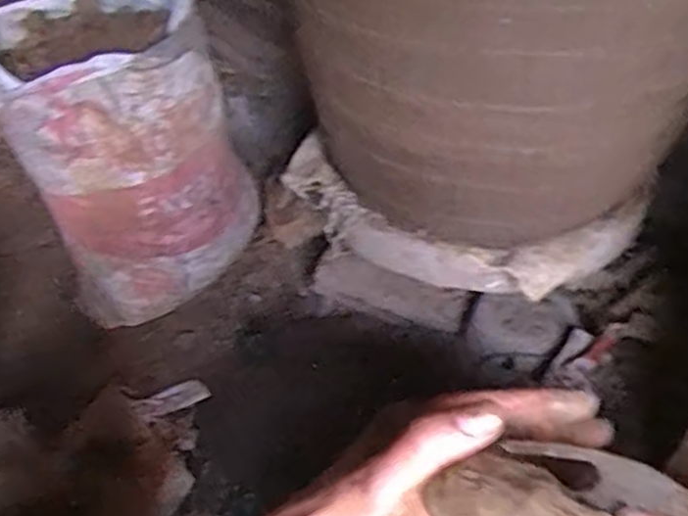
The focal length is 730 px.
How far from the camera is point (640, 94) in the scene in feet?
2.046

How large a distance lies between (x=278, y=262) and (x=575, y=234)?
0.452 m

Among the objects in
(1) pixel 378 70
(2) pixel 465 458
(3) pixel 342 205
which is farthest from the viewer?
(3) pixel 342 205

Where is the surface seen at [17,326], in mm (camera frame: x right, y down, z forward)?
(-505, 106, 1099)

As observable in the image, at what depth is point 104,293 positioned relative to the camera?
3.332 feet

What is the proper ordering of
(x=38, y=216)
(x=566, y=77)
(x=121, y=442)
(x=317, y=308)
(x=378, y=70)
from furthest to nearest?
1. (x=38, y=216)
2. (x=317, y=308)
3. (x=121, y=442)
4. (x=378, y=70)
5. (x=566, y=77)

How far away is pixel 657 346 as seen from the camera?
0.855 meters

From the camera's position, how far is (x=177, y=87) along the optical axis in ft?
2.867

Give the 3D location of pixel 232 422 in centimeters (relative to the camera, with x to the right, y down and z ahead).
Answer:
(-14.6, 21.5, 94.6)

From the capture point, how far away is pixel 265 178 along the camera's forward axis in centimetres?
117.7

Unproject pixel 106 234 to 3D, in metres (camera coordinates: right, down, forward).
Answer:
(-0.310, -0.031, 0.939)

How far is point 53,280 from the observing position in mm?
1119

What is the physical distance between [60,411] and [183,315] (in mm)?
221

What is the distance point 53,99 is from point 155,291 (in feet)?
1.000

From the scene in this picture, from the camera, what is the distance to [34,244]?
1144 mm

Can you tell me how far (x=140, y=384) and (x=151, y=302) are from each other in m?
0.119

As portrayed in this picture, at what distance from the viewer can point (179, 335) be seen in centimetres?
103.9

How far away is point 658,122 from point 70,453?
746 millimetres

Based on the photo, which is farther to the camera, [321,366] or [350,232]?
[321,366]

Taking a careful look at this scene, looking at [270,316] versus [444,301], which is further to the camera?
[270,316]

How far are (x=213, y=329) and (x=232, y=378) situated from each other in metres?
0.093

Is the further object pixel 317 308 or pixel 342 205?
pixel 317 308

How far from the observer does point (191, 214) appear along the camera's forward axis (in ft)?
3.116
